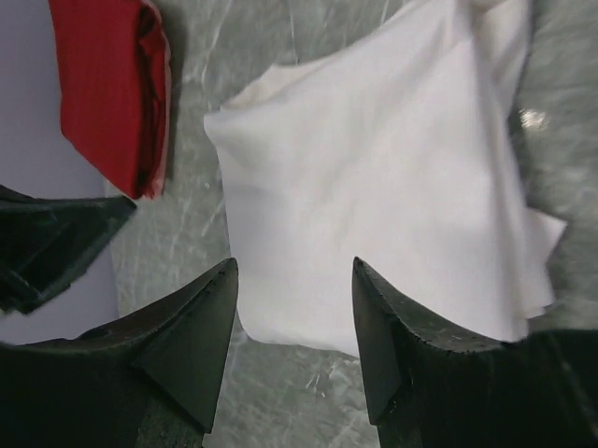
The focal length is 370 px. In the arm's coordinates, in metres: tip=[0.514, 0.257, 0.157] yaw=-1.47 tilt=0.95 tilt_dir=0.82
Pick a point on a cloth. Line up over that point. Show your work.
Cloth: pixel (368, 153)
Going straight down, the gripper lands at: (410, 226)
Offset right in the picture ~ -0.032 m
Offset up in the picture ~ 0.042 m
Picture right, in the arm's axes = (cos(yaw), sin(yaw)) = (cos(-1.47), sin(-1.47)) = (0.101, -0.995)
Picture up, in the arm's axes = (-sin(yaw), cos(yaw)) = (0.995, 0.101)
Move = offset right * picture right + offset up * picture up = -0.032 * (0.101, -0.995) + 0.042 * (0.995, 0.101) = (0.039, 0.036) m
Goal = tip + move = (0.514, 0.257) + (0.039, 0.036) = (0.553, 0.293) m
Distance to move = sqrt(0.039**2 + 0.036**2) = 0.053 m
Already lined up (within 0.02 m)? 0.053 >= 0.02, so no
